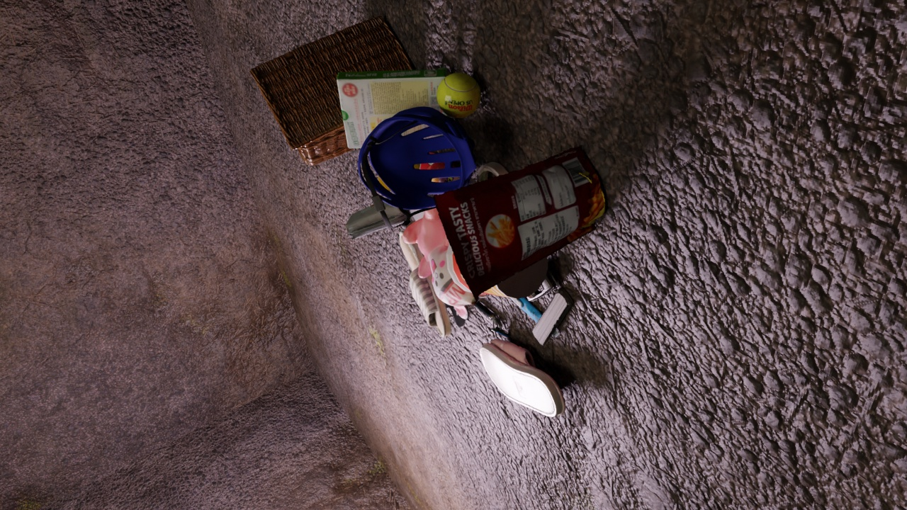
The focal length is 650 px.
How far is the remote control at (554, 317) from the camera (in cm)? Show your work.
Edges: (567, 293), (536, 340)
Actual size across the view ≈ 9.0 cm
Apparent size = √((567 - 536)² + (340 - 293)²) = 56 px
Distance = focal length · actual size / apparent size = 650 · 9.0 / 56 = 104.5 cm
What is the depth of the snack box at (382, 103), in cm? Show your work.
Edges: (338, 73), (449, 72)
Actual size across the view ≈ 17.8 cm
Apparent size = √((449 - 338)² + (73 - 72)²) = 111 px
Distance = focal length · actual size / apparent size = 650 · 17.8 / 111 = 104.2 cm
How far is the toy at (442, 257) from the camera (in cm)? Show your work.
Edges: (422, 214), (466, 318)
Actual size across the view ≈ 21.2 cm
Apparent size = √((466 - 422)² + (318 - 214)²) = 113 px
Distance = focal length · actual size / apparent size = 650 · 21.2 / 113 = 121.9 cm
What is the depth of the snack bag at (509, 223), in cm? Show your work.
Edges: (451, 247), (604, 193)
Actual size across the view ≈ 20.0 cm
Apparent size = √((604 - 451)² + (247 - 193)²) = 162 px
Distance = focal length · actual size / apparent size = 650 · 20.0 / 162 = 80.2 cm
